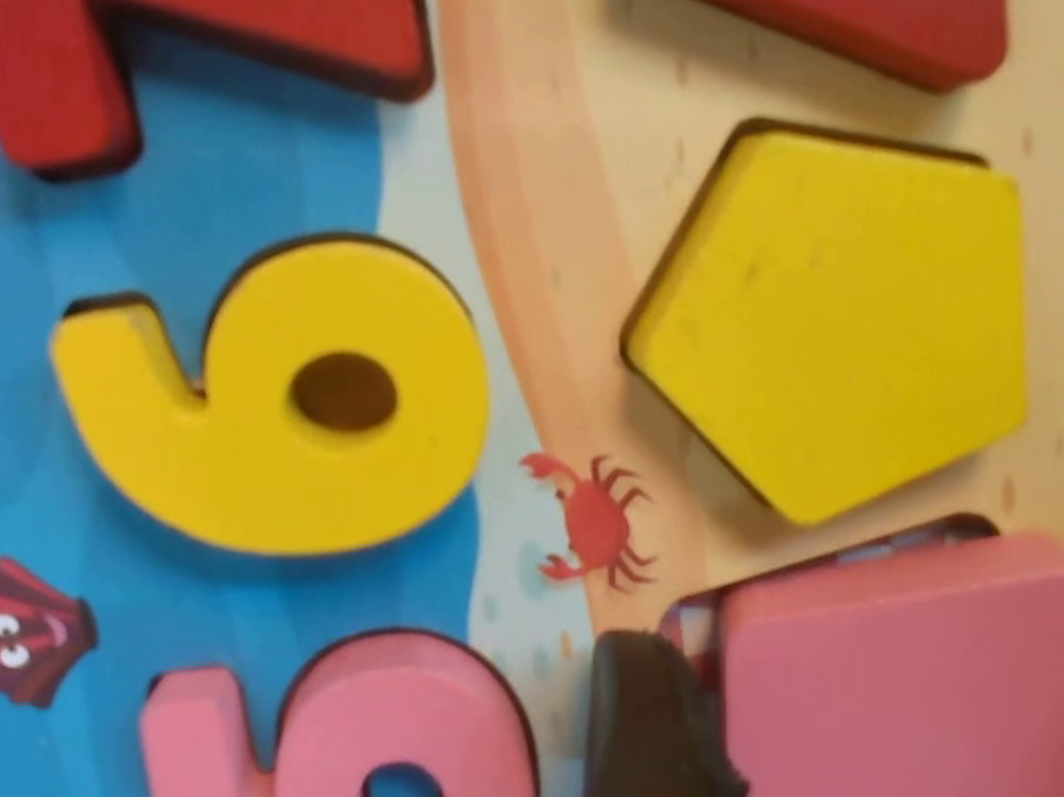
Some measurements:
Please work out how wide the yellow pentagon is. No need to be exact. Probably around 3 centimeters.
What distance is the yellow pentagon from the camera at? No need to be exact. It's roughly 11 centimeters from the lens.
